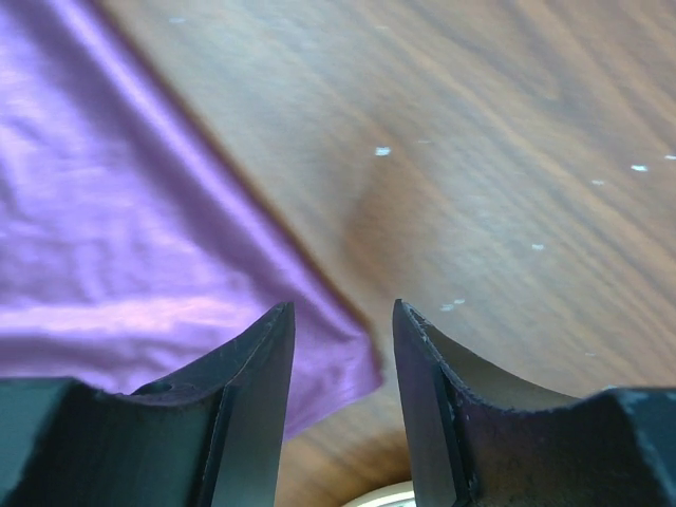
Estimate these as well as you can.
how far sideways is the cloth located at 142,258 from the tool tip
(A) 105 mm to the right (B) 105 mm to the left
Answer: B
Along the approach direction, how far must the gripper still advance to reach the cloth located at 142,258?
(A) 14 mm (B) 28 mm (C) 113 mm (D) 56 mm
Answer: D
